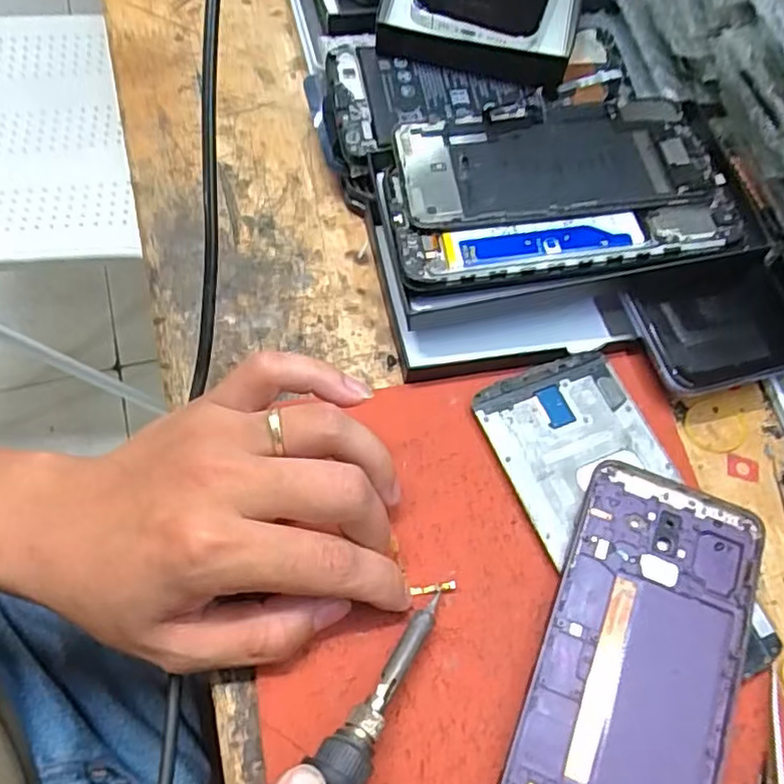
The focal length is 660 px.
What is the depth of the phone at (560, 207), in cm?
30.5
